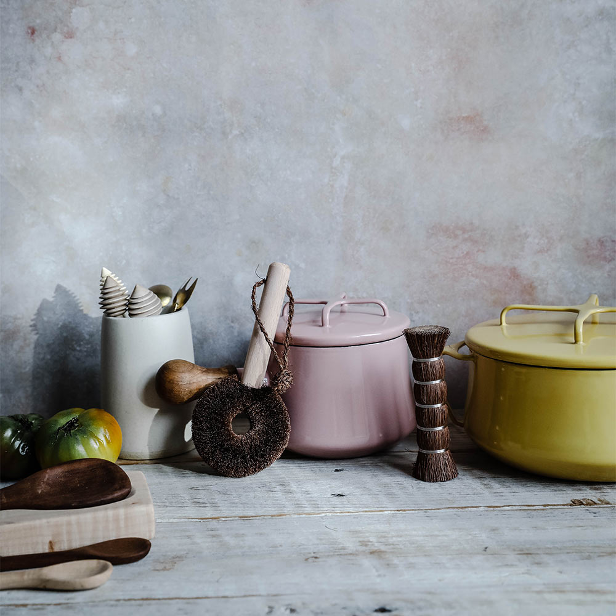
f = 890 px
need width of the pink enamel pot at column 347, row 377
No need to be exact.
Approximately 16 centimetres.
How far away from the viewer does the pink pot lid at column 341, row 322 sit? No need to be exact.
107 centimetres.
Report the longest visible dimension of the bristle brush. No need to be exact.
I'd put the bristle brush at 17 centimetres.
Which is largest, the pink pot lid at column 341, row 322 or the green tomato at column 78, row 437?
The pink pot lid, in real size.
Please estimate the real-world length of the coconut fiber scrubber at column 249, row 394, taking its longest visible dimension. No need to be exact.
Estimated 25 centimetres.
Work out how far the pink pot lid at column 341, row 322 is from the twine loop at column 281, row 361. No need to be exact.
Just about 10 centimetres.
